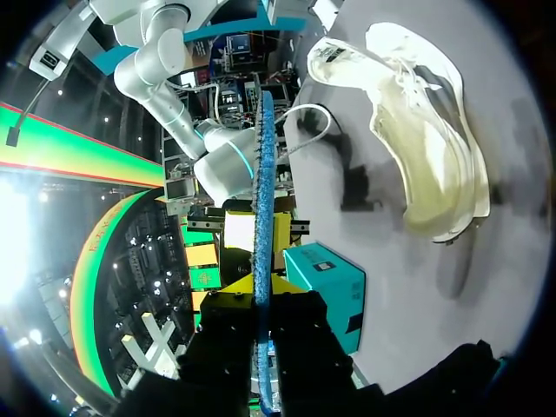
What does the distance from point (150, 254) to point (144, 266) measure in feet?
1.51

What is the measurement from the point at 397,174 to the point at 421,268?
0.530 ft

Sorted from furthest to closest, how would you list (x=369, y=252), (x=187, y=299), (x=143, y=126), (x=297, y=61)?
(x=187, y=299) > (x=143, y=126) > (x=297, y=61) > (x=369, y=252)

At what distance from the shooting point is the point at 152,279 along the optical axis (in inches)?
172.73

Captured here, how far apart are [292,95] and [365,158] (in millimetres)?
2579

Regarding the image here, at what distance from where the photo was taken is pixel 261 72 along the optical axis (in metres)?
2.28

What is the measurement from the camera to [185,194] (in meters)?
2.24

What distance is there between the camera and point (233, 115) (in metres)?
2.30

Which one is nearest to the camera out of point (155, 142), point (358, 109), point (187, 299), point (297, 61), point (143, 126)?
point (358, 109)

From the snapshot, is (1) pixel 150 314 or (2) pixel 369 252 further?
(1) pixel 150 314

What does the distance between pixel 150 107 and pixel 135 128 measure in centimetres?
510.7

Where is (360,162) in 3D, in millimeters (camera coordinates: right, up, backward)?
(192, 100, -360)

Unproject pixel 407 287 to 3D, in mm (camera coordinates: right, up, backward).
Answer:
(243, -143, -242)

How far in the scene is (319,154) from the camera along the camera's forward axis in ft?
1.89

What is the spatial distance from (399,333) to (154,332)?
18.533 ft

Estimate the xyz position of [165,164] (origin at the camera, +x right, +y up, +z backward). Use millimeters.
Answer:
(-1460, 595, -2173)

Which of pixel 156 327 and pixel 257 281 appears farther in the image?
pixel 156 327

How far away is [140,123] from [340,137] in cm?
566.9

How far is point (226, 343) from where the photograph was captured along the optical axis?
0.06 metres

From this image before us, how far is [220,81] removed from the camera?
2.17 m

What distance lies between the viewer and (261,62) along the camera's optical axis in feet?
11.96

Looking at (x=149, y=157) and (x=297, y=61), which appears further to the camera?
(x=149, y=157)

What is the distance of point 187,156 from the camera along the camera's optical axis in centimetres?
218.9
